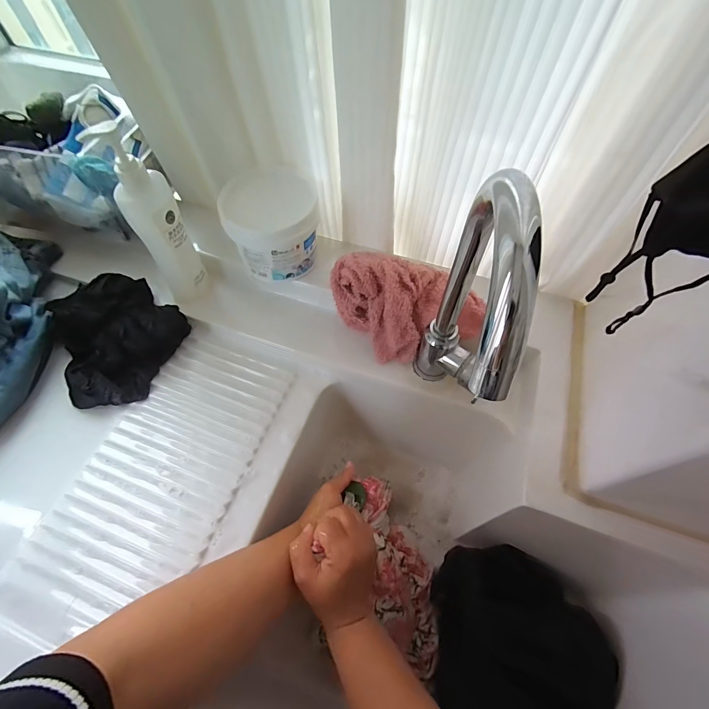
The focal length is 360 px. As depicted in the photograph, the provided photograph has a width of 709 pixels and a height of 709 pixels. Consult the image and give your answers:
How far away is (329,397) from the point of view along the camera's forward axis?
526 mm

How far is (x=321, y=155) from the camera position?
17.52 inches

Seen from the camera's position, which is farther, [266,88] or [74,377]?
[74,377]

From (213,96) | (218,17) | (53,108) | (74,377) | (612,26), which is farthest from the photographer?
(53,108)

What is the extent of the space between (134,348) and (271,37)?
1.274 feet

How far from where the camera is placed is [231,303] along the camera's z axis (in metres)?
0.567

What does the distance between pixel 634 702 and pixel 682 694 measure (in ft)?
0.197

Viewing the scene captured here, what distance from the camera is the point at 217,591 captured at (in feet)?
1.045

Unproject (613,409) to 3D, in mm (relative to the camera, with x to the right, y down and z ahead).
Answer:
(256, 55, 360)

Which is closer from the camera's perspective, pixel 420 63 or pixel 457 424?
pixel 420 63

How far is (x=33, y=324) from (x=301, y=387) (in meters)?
0.362

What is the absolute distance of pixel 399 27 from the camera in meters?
0.308

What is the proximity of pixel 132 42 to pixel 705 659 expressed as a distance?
34.19 inches

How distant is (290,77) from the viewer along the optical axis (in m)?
0.375

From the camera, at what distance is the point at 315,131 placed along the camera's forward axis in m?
0.419

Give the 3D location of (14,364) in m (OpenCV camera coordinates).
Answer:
(-0.432, 0.014, 0.458)

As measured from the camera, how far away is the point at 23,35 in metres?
0.673

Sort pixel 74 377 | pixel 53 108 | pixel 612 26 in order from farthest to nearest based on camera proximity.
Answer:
pixel 53 108 > pixel 74 377 > pixel 612 26

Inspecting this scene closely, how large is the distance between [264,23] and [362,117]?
118 millimetres

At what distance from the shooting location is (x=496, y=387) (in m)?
0.200

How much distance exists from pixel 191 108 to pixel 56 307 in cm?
31.7

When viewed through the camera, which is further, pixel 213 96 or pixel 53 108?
pixel 53 108

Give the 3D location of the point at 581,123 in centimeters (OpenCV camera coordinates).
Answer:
(23.7, -24.0, 38.2)
